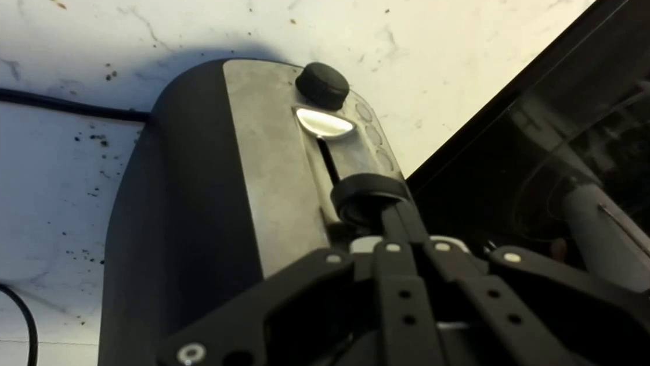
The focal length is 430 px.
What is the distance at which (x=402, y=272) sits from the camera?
0.112 metres

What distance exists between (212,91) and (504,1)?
7.41 inches

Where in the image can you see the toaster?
(189, 204)

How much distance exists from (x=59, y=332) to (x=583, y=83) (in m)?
0.525

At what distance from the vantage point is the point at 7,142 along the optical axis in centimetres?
25.4

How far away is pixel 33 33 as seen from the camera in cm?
21.5

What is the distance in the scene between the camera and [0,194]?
280 mm

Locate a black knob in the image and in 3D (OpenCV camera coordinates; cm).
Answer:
[322,86], at (-0.1, -5.1, 22.6)

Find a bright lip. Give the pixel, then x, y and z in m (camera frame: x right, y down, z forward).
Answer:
(325,124), at (0.000, -0.031, 0.222)

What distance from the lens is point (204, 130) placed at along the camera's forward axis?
199mm

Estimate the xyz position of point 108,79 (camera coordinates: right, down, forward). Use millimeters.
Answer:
(-123, -59, 241)

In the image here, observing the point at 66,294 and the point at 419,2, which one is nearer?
the point at 419,2

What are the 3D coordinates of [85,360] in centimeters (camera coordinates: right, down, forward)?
(-25.1, 18.6, 43.8)

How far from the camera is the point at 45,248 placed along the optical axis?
32.8cm

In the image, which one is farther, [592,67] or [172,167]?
[592,67]

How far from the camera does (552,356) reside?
0.251 feet

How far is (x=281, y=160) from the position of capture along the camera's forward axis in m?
0.192

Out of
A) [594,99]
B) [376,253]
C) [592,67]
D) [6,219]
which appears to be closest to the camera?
[376,253]

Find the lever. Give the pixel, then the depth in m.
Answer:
[369, 186], 0.175 m

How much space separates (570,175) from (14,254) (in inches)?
19.82

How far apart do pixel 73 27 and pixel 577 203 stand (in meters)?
0.499
